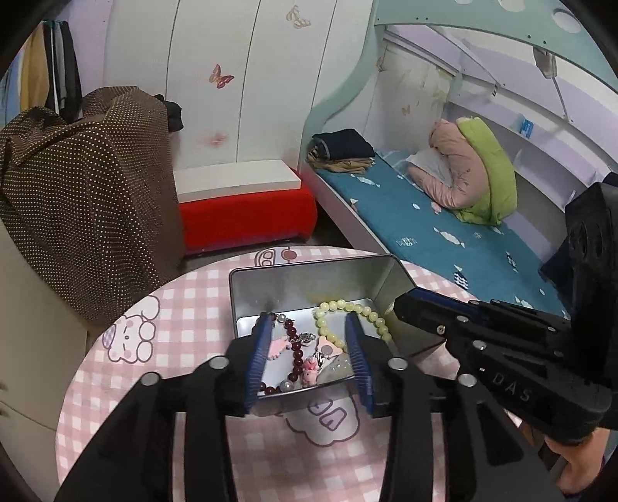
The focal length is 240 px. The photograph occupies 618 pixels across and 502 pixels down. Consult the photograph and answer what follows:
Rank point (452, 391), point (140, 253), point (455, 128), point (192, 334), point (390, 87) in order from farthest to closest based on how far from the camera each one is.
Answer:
point (390, 87)
point (455, 128)
point (140, 253)
point (192, 334)
point (452, 391)

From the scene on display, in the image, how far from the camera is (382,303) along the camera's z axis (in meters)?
0.23

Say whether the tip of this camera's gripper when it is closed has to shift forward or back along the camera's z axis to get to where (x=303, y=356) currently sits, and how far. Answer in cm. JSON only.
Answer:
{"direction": "forward", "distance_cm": 6.3}

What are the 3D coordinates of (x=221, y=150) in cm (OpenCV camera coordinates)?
(-48.9, -60.0, 116.5)

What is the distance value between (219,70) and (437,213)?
1.33 meters

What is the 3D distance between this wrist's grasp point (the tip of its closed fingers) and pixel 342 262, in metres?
0.08

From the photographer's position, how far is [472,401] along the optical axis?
54mm

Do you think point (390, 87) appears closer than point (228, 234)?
No

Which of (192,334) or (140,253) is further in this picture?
(140,253)

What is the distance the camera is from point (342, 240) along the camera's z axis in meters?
1.48

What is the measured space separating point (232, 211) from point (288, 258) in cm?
86.9

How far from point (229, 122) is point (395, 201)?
0.95 meters

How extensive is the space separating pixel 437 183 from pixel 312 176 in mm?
722

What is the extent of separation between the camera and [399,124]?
4.762 feet

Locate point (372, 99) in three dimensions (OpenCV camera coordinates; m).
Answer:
(0.398, -1.022, 1.247)

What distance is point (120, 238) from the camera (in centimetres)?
45.4

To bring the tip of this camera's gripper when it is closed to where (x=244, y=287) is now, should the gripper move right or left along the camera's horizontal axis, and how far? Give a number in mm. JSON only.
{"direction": "left", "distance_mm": 51}

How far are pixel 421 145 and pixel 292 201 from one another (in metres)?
1.28

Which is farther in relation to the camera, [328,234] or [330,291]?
[328,234]

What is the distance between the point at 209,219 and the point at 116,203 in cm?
61.6

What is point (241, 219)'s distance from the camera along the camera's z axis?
43.38 inches

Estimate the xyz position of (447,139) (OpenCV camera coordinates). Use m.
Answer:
(0.798, -0.695, 1.104)

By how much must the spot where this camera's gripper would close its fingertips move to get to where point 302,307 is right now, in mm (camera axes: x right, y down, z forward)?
(-8, 12, 96)

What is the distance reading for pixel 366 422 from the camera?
15.9 centimetres

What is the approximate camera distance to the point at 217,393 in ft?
0.21

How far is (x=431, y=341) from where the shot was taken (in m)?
0.16

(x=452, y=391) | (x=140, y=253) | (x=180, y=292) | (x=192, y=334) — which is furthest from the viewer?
(x=140, y=253)
